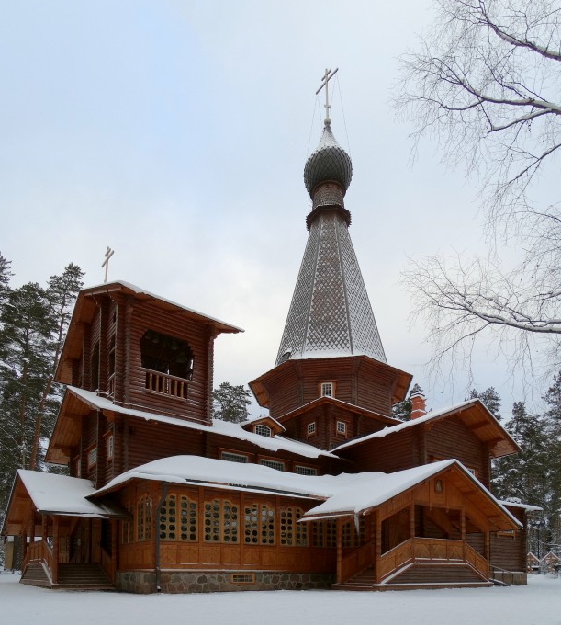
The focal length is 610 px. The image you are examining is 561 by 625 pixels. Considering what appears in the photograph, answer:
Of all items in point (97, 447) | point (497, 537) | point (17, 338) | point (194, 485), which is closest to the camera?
point (194, 485)

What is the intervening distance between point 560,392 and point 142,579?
388 inches

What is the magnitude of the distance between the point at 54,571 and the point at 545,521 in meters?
39.3

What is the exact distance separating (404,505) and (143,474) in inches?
263

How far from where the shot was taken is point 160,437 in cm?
1709

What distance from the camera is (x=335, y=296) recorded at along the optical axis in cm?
2733

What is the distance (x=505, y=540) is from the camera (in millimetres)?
22596

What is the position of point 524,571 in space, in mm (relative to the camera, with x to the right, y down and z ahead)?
(9050, 9583, 22680)

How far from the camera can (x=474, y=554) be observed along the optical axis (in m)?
17.0

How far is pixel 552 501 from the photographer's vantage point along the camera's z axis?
119ft

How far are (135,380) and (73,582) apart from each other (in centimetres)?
532

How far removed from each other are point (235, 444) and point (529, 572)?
26.5m

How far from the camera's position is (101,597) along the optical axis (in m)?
12.2

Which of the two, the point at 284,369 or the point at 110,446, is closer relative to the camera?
the point at 110,446

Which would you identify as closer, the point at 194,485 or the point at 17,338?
the point at 194,485

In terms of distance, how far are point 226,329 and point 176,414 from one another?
321cm

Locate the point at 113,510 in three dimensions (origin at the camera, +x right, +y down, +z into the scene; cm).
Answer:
(-424, 503, 1533)

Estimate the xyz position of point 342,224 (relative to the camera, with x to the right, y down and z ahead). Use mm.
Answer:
(3120, -4384, 30570)

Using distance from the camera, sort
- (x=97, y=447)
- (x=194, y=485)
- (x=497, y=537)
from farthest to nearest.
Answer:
1. (x=497, y=537)
2. (x=97, y=447)
3. (x=194, y=485)

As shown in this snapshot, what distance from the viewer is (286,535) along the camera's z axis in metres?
16.4

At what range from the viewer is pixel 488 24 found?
23.6ft

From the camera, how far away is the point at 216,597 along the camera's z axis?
1213 centimetres

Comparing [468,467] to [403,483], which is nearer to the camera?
[403,483]
